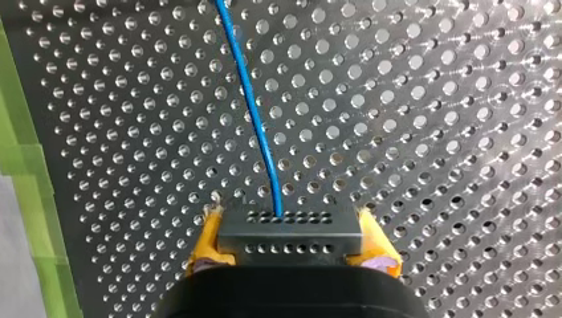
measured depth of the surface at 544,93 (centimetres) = 25.5
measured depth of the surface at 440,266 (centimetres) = 29.9
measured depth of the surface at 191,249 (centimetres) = 34.1
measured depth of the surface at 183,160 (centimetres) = 32.2
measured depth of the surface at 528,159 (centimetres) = 26.7
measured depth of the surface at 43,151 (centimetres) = 34.9
